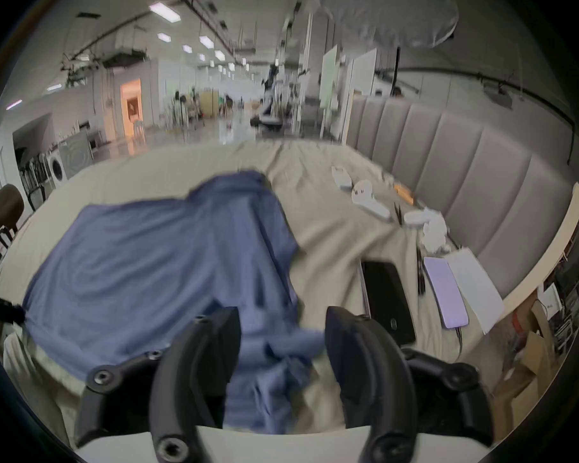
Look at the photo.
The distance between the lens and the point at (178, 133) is 374.1 cm.
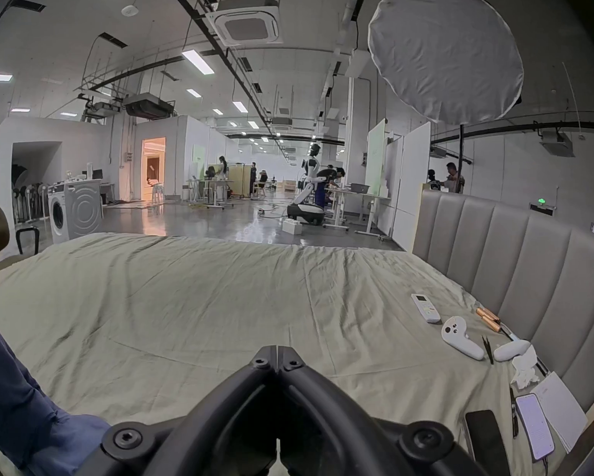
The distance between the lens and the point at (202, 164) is 681.9 cm.
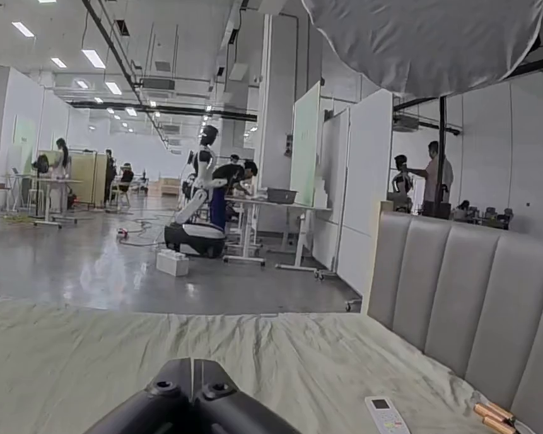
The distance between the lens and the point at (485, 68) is 100.8 cm.
